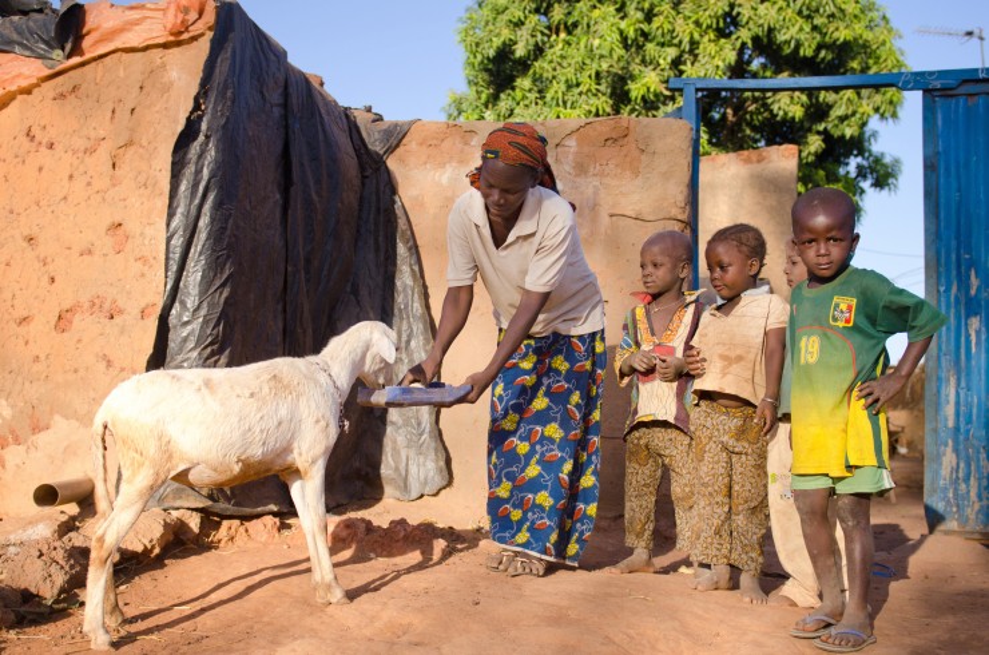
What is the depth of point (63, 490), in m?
4.730
